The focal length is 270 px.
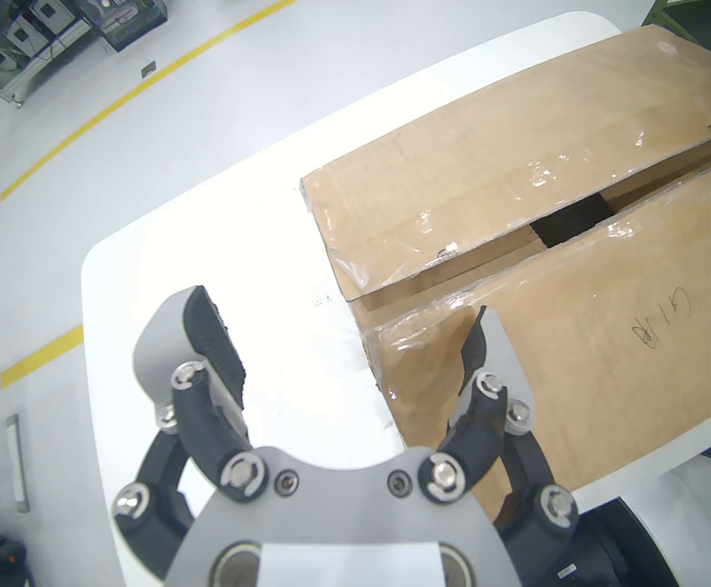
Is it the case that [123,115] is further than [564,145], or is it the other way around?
[123,115]

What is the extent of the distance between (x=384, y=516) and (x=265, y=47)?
6.597 feet

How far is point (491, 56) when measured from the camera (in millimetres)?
376

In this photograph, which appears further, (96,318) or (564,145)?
(96,318)

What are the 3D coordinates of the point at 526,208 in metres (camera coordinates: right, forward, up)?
(0.102, 0.146, 0.050)

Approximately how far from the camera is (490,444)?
0.070m

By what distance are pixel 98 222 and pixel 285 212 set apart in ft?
5.270

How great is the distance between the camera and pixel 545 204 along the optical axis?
0.143 meters

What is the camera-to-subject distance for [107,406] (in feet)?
1.251

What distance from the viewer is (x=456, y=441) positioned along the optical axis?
69 mm

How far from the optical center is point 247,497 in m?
0.056

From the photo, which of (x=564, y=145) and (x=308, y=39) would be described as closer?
(x=564, y=145)

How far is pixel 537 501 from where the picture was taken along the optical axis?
0.215ft

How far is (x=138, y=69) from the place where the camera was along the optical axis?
1.613m

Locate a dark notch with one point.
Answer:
(571, 219)

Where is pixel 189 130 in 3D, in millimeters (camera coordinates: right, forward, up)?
(-839, 1361, 885)

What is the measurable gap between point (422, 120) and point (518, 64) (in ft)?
1.120

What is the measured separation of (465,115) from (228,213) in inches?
13.89
